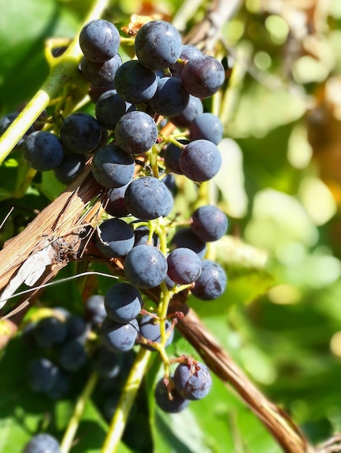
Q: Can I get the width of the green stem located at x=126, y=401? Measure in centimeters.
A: 0.5
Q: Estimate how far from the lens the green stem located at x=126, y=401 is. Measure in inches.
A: 13.3
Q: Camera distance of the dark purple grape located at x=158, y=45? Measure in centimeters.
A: 25.9
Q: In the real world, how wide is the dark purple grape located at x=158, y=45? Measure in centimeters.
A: 1.6
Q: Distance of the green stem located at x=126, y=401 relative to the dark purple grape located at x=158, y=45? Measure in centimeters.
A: 15.3
